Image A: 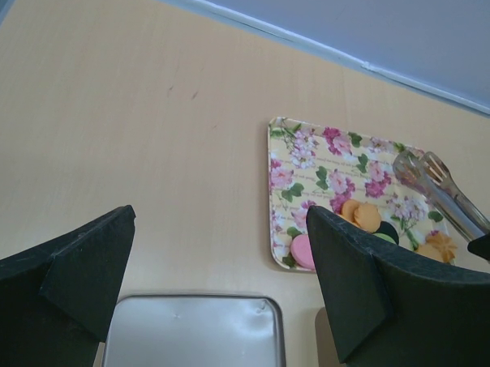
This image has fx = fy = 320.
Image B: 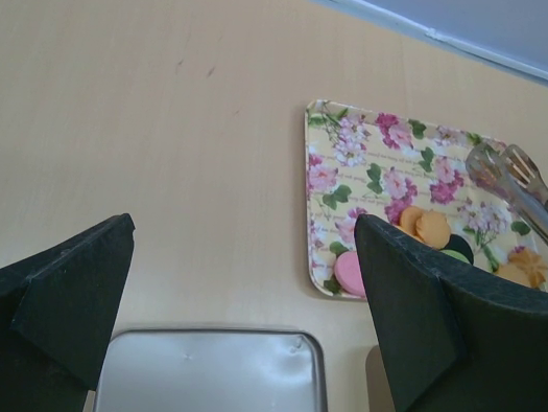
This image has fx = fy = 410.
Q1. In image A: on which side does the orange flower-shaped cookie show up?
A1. right

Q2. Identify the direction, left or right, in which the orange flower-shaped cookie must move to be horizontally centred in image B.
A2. left

